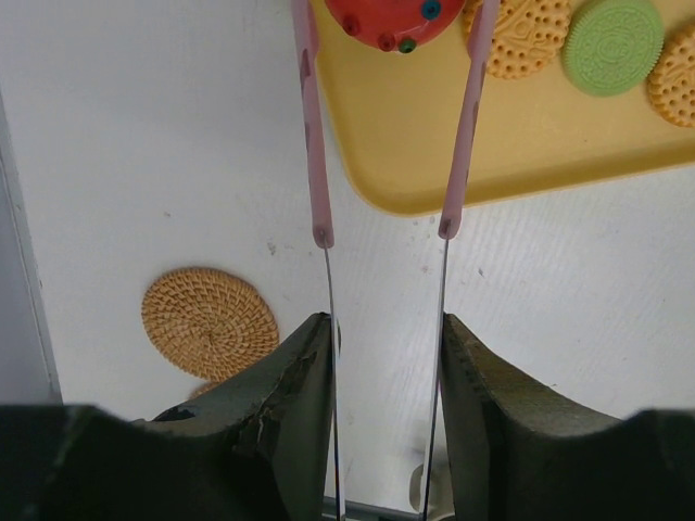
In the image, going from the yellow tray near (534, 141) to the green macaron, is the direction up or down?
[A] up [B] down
A

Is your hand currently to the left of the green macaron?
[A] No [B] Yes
B

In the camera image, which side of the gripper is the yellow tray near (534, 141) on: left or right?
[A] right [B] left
A

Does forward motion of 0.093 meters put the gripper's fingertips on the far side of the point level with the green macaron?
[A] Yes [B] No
B

